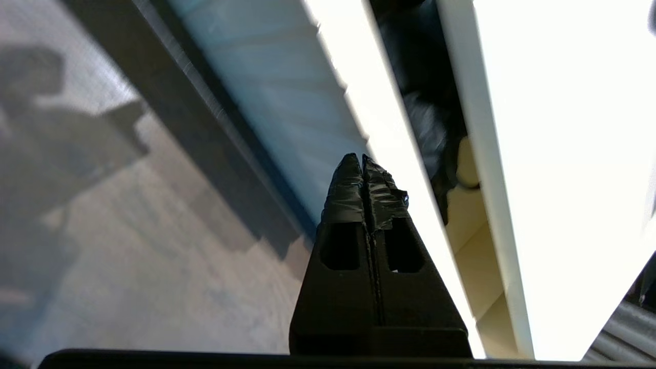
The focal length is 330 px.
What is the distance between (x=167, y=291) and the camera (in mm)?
525

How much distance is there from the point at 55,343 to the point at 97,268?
0.381ft

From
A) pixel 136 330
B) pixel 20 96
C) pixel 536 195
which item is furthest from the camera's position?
pixel 136 330

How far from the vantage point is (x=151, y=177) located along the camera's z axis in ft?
1.531

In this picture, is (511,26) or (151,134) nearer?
(511,26)

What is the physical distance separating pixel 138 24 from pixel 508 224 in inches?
18.43

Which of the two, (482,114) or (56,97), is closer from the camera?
(482,114)

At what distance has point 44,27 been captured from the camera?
36.6 cm

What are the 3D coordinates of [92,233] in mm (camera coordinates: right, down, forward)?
(-325, 65, 445)

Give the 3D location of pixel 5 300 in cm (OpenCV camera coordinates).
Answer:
(-41.1, 14.4, 41.3)

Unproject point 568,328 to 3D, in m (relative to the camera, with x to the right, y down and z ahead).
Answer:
(0.253, 0.152, 0.352)

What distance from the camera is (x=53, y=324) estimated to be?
448 millimetres

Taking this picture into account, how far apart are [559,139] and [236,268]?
51.5cm

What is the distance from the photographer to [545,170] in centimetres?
21.9

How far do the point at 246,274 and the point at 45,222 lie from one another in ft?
0.988

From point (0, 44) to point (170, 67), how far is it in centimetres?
16.5

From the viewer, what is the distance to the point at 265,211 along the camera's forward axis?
584mm

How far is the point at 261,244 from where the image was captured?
1.959ft

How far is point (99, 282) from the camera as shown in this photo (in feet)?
1.527

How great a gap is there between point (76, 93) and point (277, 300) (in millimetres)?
471

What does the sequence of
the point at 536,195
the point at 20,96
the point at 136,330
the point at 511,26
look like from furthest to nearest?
the point at 136,330 → the point at 20,96 → the point at 536,195 → the point at 511,26

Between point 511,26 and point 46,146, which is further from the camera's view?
point 46,146

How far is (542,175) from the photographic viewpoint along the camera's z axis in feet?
0.717
